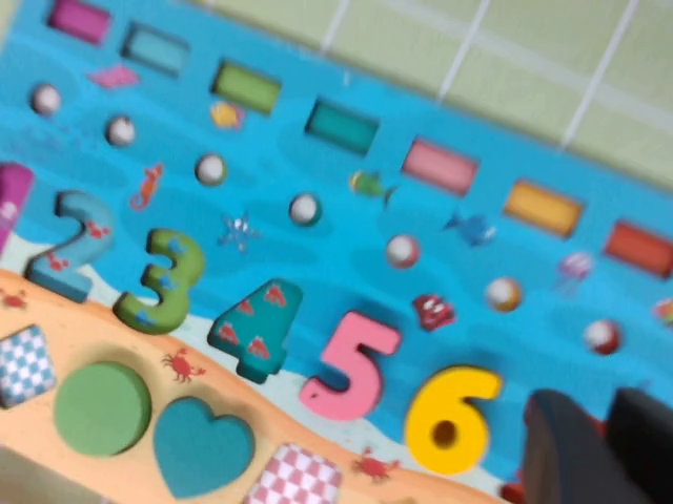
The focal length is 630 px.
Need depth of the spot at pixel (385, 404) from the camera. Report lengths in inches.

Maybe 9.5 inches.

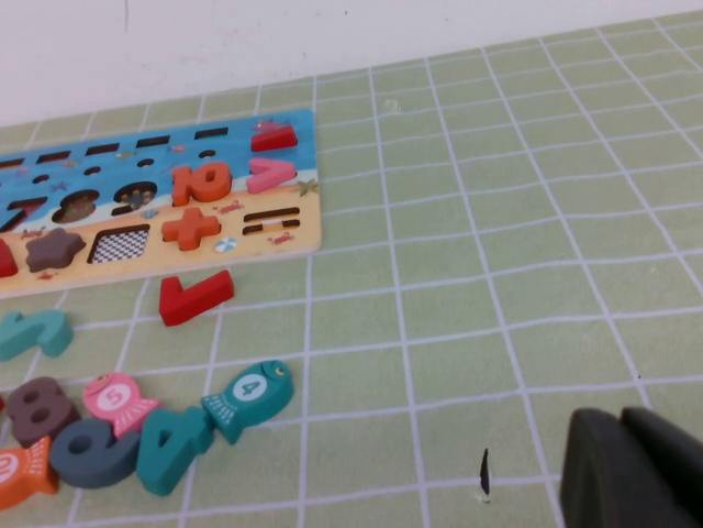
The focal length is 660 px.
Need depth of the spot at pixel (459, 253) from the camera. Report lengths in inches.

Maybe 15.4 inches.

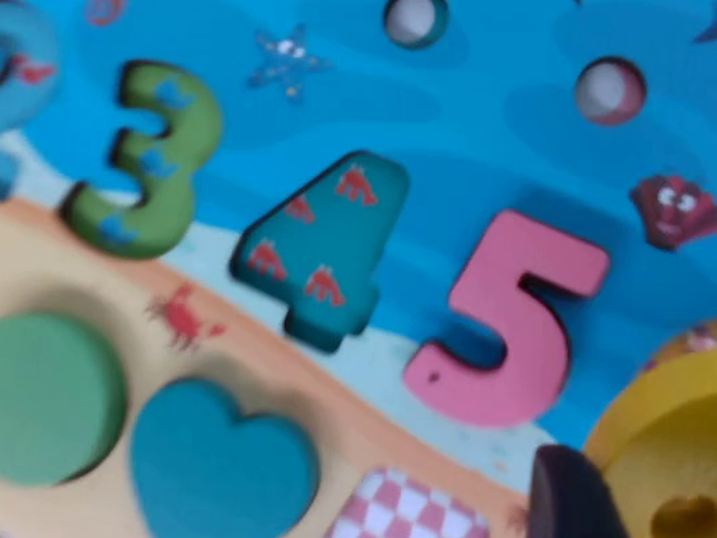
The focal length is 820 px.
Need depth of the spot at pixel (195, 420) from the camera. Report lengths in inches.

Maybe 6.5 inches.

